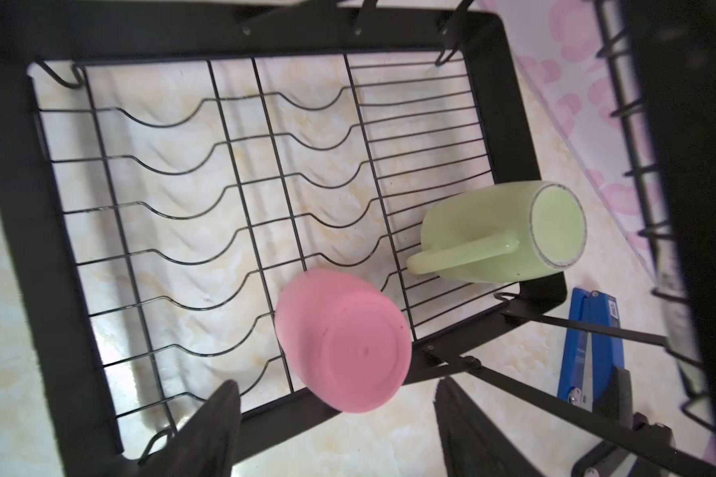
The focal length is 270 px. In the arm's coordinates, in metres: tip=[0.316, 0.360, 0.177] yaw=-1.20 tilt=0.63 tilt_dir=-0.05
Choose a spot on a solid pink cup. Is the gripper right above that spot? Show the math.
Solid pink cup: at (342, 327)
Where the gripper would land: (307, 356)
Gap right in the image ≈ 0.017 m
Gap up in the image ≈ 0.014 m
Image right, in the arm's axes = (cos(yaw), sin(yaw)) = (cos(-1.20), sin(-1.20)) = (0.362, -0.932)
Image up, in the arm's axes = (-sin(yaw), cos(yaw)) = (0.932, 0.362)
Move = gap right * image right + gap up * image up = 0.017 * (0.362, -0.932) + 0.014 * (0.932, 0.362) = (0.019, -0.011) m
Goal = tip + move = (0.316, 0.360) + (0.019, -0.011) = (0.335, 0.349) m
Length of the move = sqrt(0.019^2 + (-0.011)^2) = 0.022 m
Lined up (within 0.02 m)? 0.022 >= 0.02, so no
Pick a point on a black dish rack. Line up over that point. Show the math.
Black dish rack: at (160, 34)
Where the gripper would land: (307, 356)
Gap right in the image ≈ -0.097 m
Gap up in the image ≈ 0.204 m
Image right, in the arm's axes = (cos(yaw), sin(yaw)) = (cos(-1.20), sin(-1.20)) = (0.362, -0.932)
Image up, in the arm's axes = (-sin(yaw), cos(yaw)) = (0.932, 0.362)
Move = gap right * image right + gap up * image up = -0.097 * (0.362, -0.932) + 0.204 * (0.932, 0.362) = (0.155, 0.164) m
Goal = tip + move = (0.316, 0.360) + (0.155, 0.164) = (0.471, 0.524) m
Length of the move = sqrt(0.155^2 + 0.164^2) = 0.226 m
Lined up before moving (within 0.02 m)? 0.226 >= 0.02, so no
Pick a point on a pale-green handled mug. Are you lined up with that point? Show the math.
Pale-green handled mug: at (505, 232)
Where the gripper would land: (307, 356)
Gap right in the image ≈ 0.141 m
Gap up in the image ≈ 0.065 m
Image right, in the arm's axes = (cos(yaw), sin(yaw)) = (cos(-1.20), sin(-1.20)) = (0.362, -0.932)
Image up, in the arm's axes = (-sin(yaw), cos(yaw)) = (0.932, 0.362)
Move = gap right * image right + gap up * image up = 0.141 * (0.362, -0.932) + 0.065 * (0.932, 0.362) = (0.112, -0.108) m
Goal = tip + move = (0.316, 0.360) + (0.112, -0.108) = (0.428, 0.252) m
Length of the move = sqrt(0.112^2 + (-0.108)^2) = 0.156 m
Lined up (within 0.02 m)? 0.156 >= 0.02, so no
